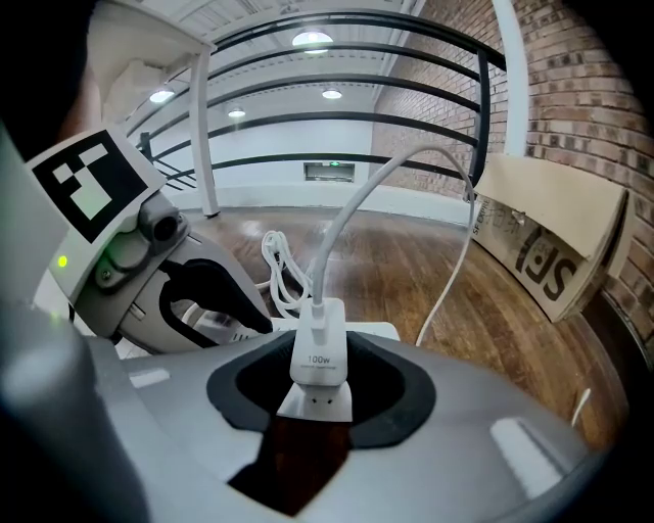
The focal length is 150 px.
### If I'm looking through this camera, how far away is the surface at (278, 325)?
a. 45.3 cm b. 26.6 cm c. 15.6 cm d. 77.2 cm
c

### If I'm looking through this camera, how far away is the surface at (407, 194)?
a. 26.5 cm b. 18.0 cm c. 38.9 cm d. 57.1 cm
d

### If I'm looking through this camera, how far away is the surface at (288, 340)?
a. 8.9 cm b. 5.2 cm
a

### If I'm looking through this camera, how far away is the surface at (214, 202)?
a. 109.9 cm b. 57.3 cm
b

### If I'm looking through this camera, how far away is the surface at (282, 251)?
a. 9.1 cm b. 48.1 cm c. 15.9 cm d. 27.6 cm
d

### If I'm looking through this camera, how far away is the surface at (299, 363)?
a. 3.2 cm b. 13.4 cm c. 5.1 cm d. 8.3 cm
d

